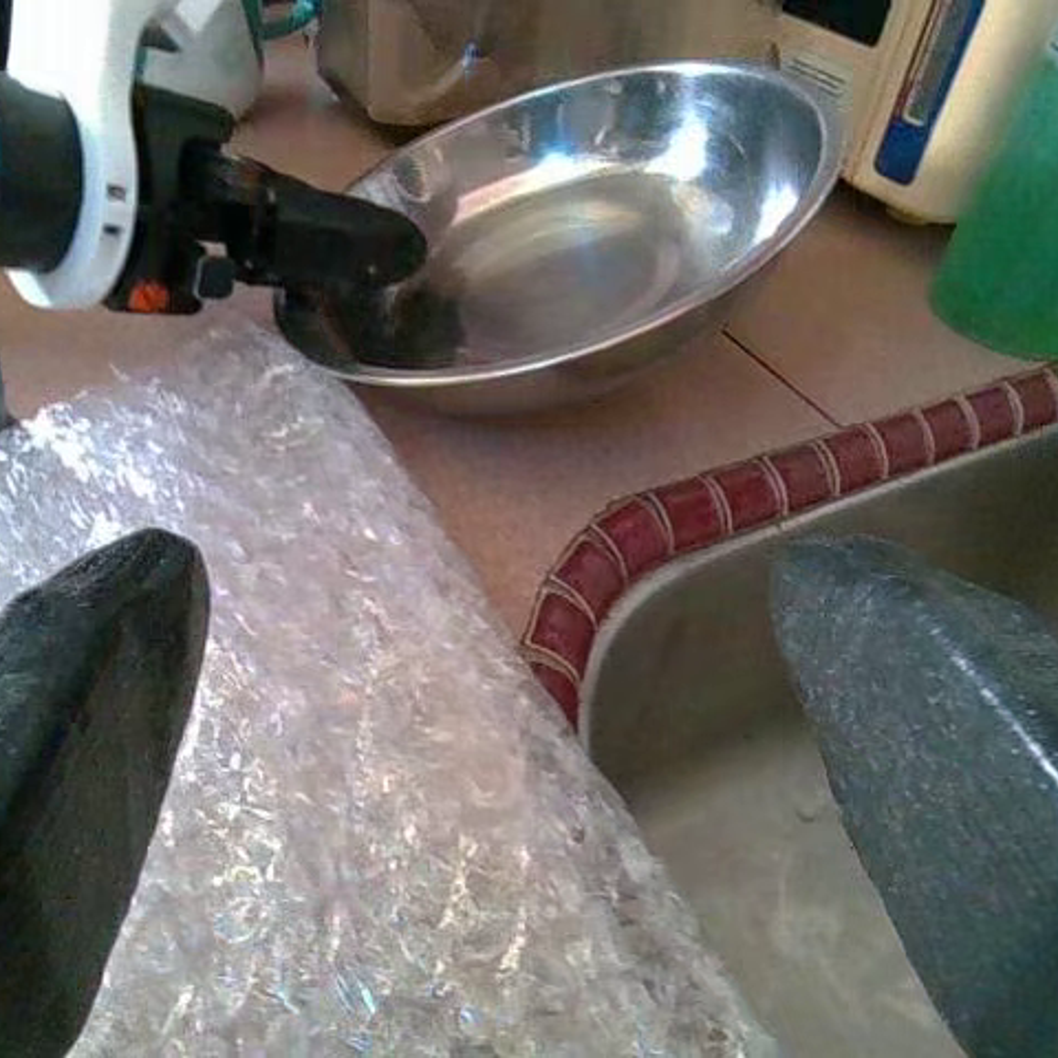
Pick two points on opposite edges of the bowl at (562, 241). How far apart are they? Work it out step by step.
Physical size ≈ 15.3 cm
Edges: (303, 353), (828, 128)
Apparent size = √((828 - 303)² + (353 - 128)²) = 571 px
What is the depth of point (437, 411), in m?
0.252
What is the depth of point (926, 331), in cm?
29.9
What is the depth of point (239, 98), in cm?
39.7
